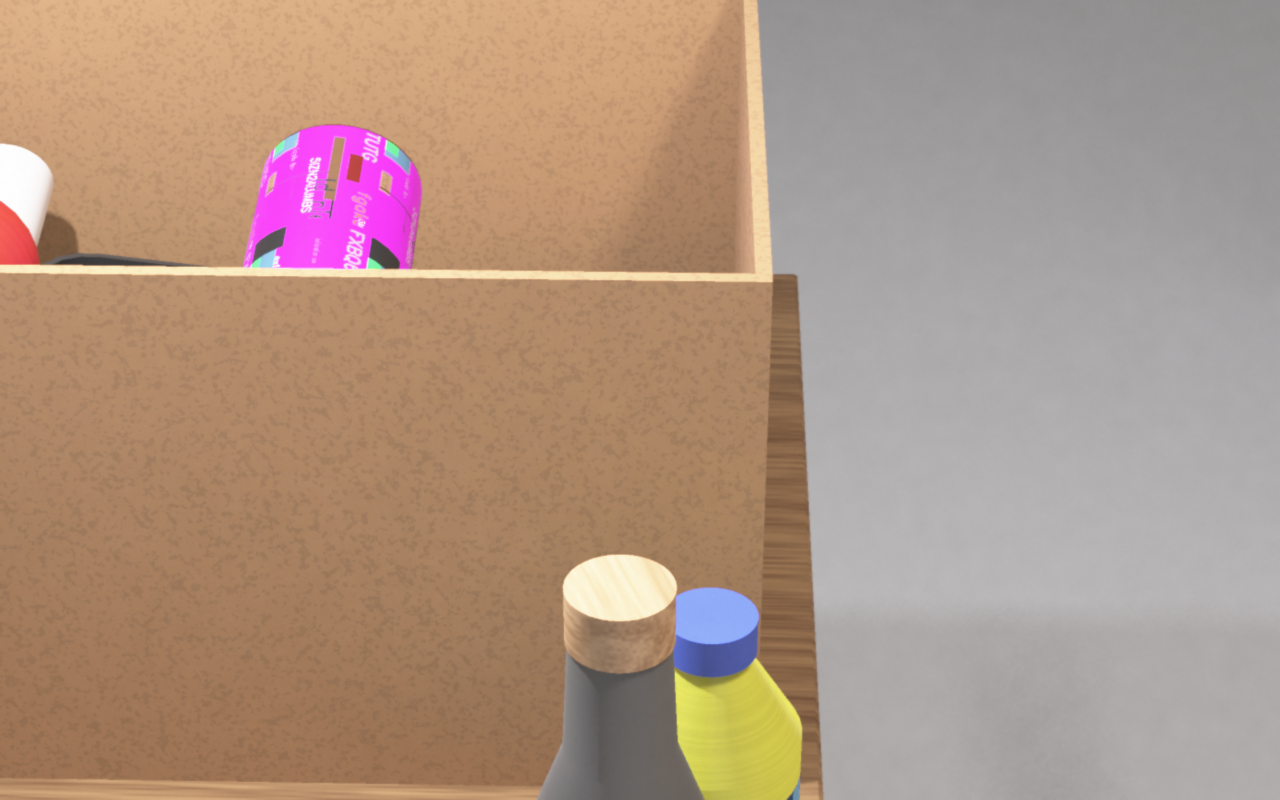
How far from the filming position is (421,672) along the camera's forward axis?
890 millimetres

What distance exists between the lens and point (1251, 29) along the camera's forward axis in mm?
3587

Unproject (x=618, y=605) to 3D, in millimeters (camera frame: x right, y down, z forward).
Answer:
(-6, 54, 626)

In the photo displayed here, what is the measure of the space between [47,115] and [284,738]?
1.147 ft

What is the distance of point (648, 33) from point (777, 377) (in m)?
0.199

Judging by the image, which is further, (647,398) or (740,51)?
(740,51)

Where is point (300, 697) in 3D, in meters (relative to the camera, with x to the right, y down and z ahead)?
(-0.127, 0.111, 0.898)

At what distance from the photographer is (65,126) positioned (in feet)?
3.615

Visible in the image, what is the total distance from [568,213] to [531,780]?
30.9cm

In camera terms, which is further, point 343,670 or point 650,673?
point 343,670

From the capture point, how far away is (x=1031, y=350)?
2.759 meters

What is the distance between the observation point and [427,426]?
83.5 centimetres

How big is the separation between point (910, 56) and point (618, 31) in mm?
2480

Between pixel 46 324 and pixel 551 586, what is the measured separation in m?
0.201

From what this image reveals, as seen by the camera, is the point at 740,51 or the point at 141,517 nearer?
the point at 141,517

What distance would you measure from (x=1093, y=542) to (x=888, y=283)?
57.4cm

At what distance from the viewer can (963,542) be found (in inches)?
95.47

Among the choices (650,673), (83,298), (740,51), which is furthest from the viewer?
(740,51)

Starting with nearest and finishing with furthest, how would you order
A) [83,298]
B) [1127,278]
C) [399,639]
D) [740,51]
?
[83,298]
[399,639]
[740,51]
[1127,278]

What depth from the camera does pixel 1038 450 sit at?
2575mm

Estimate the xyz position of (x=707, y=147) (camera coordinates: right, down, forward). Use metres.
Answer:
(0.031, -0.116, 1.101)

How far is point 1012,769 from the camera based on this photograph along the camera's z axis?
2121 mm

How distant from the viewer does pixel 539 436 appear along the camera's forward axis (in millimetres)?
836
